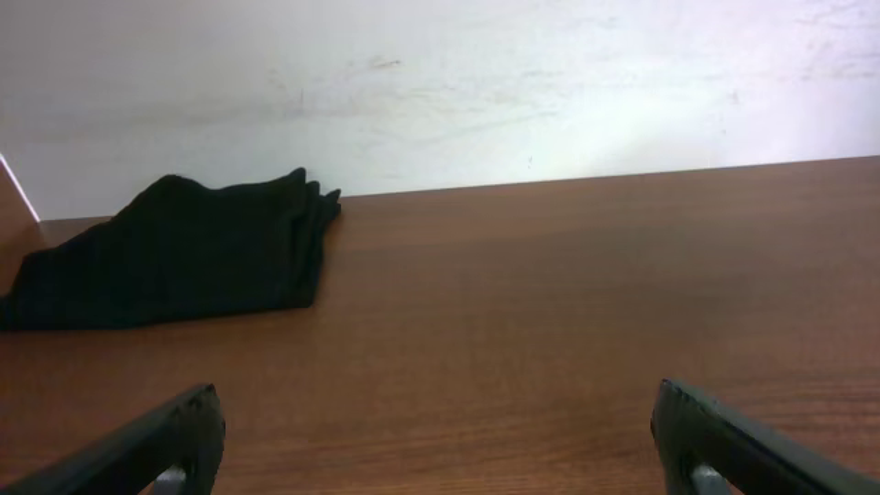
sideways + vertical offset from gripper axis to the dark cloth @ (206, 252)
24.8 cm to the left / 13.8 cm down
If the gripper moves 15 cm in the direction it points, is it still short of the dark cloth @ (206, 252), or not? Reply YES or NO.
YES
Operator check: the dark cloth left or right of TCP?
left
